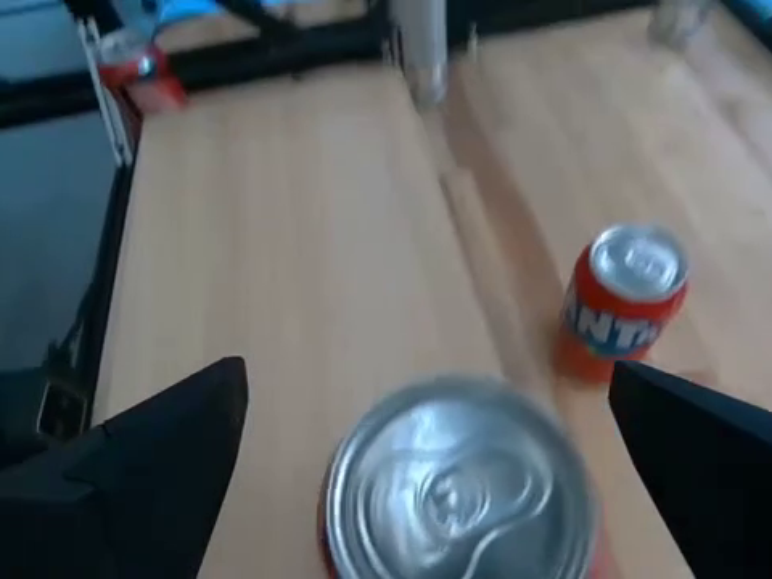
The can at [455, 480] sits 2.1 cm from the gripper's fingertips.
